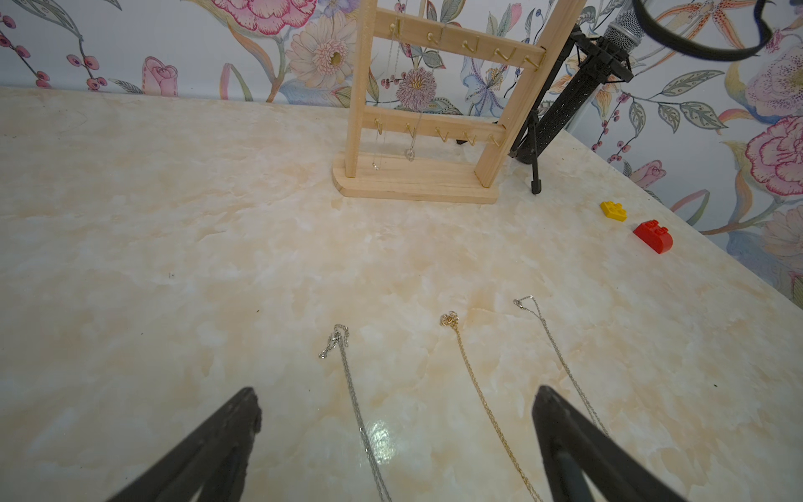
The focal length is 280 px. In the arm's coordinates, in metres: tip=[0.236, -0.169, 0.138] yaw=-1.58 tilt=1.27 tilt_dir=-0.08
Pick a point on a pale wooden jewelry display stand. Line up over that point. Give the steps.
Pale wooden jewelry display stand: pixel (416, 185)
Spot straight below the gripper: (354, 474)
Error right in the image ≈ 0.051 m
Error up in the image ≈ 0.302 m
Image right, in the arm's axes = (cos(yaw), sin(yaw)) = (cos(-1.58), sin(-1.58)) = (-0.009, -1.000)
Image up, in the arm's axes = (-sin(yaw), cos(yaw)) = (1.000, -0.009)
Move = error right * image right + error up * image up = 0.051 * (-0.009, -1.000) + 0.302 * (1.000, -0.009) = (0.302, -0.054) m
Goal = tip + move = (0.236, -0.169) + (0.302, -0.054) = (0.538, -0.223) m
Distance to move = sqrt(0.302^2 + (-0.054)^2) = 0.307 m
Lined up before moving (within 0.02 m)? 0.307 >= 0.02, so no
